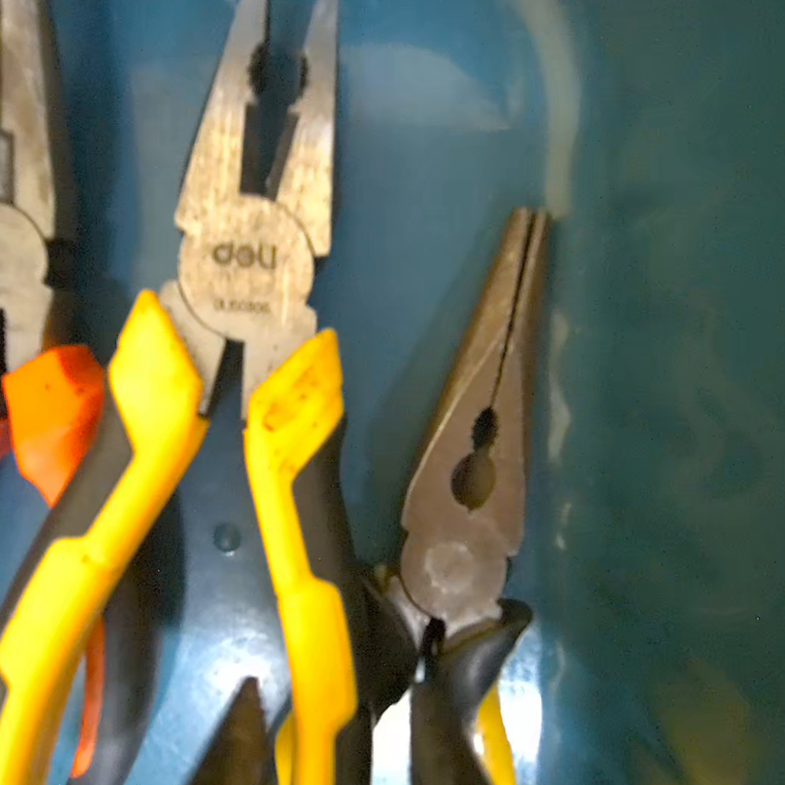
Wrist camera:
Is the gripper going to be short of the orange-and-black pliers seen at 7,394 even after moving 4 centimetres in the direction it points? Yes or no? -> No.
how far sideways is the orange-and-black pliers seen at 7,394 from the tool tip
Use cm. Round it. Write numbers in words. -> Left by six centimetres.
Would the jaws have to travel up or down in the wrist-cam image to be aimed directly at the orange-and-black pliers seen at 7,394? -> Up.
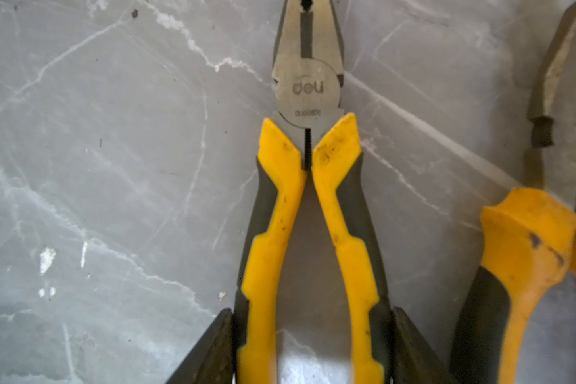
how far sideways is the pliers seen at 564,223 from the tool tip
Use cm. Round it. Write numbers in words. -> Right by seven centimetres.
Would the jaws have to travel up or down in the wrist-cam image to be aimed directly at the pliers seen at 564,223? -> Up.
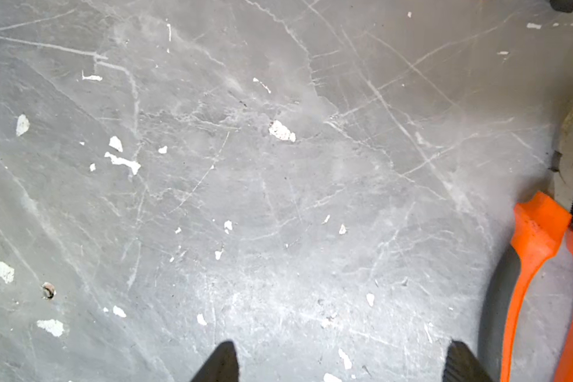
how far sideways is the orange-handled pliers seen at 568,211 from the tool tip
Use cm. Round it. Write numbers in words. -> Right by ten centimetres.
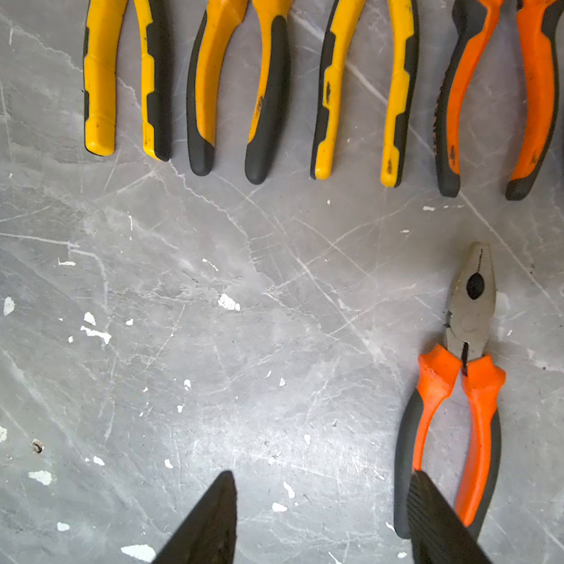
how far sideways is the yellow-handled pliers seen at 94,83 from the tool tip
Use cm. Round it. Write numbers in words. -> Left by thirteen centimetres.
